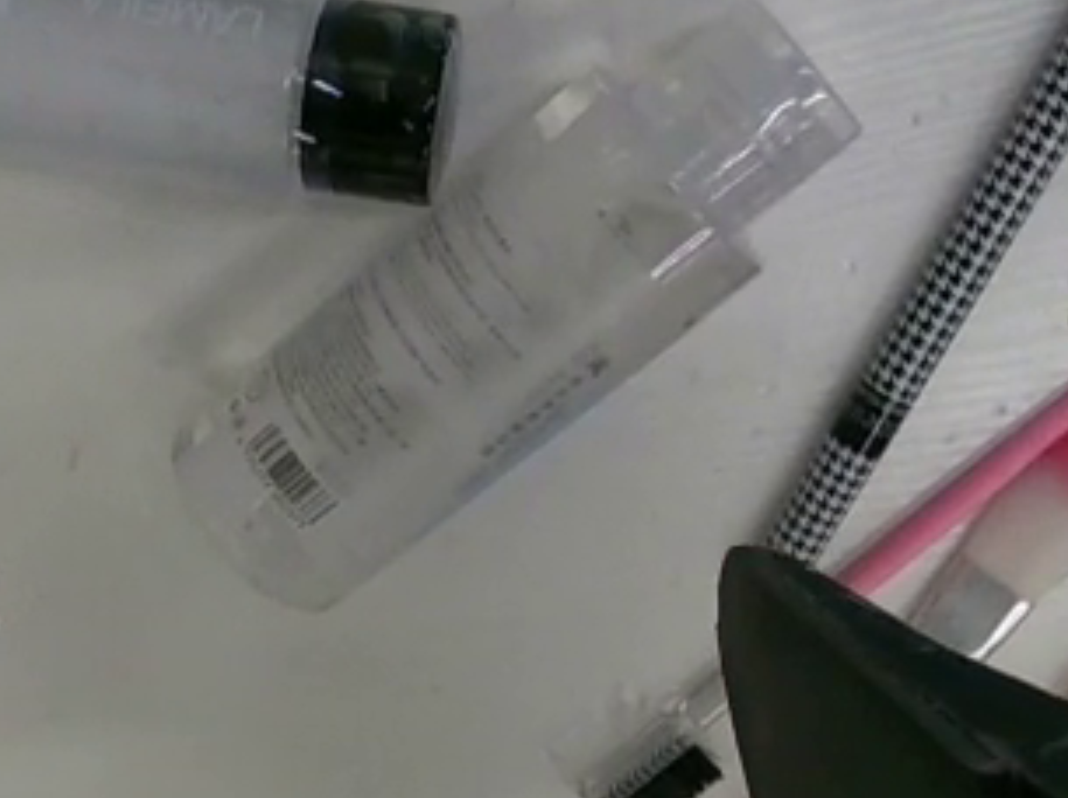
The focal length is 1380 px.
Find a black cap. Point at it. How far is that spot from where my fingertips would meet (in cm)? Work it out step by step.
Where the fingertips would meet: pixel (341, 575), depth ≈ 14.9 cm
Black cap: pixel (372, 127), depth ≈ 20.1 cm
Ahead = object depth − fingertip depth = 20.1 − 14.9 = 5.2 cm
Right of the fingertips ≈ 0.3 cm
Down from the fingertips ≈ -6.0 cm
Total distance = √(ahead² + right² + down²) = √(5.2² + 0.3² + (-6.0)²) = 7.9 cm
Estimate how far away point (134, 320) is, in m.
0.251
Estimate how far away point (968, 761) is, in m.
0.086
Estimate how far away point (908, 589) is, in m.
0.245
